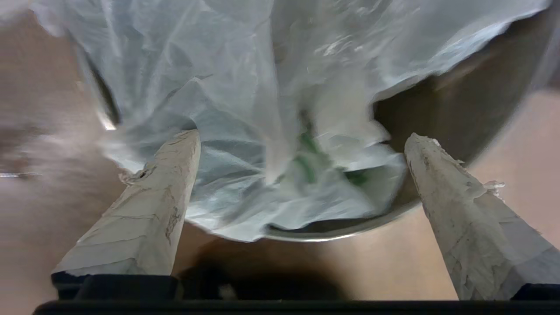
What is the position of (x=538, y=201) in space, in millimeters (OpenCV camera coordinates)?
(541, 90, 591)

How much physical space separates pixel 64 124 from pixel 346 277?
0.588 m

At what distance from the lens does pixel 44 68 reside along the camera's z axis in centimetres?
36.9

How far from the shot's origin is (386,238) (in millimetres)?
585

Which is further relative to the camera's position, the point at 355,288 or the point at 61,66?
the point at 355,288

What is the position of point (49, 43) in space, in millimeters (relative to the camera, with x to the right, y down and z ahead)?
(-298, -148, 359)

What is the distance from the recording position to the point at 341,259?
1.949 feet

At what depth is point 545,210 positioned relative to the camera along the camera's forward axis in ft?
1.977

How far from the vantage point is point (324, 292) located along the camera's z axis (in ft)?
1.957

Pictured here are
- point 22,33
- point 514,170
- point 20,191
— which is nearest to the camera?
point 22,33

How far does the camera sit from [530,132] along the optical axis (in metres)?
0.517

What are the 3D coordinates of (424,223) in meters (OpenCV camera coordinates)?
(0.293, 0.134, 0.582)

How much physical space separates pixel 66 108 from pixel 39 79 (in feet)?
0.149

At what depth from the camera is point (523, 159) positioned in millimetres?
541

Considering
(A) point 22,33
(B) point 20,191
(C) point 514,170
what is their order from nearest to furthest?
(A) point 22,33 < (B) point 20,191 < (C) point 514,170

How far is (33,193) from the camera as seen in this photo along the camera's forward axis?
438 mm

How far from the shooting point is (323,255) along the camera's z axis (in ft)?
1.910

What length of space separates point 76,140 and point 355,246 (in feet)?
1.732

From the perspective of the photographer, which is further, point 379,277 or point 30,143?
point 379,277

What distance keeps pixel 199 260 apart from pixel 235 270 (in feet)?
0.241

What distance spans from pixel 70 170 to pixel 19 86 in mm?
130

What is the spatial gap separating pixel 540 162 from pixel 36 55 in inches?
33.75

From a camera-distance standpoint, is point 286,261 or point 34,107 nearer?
point 34,107
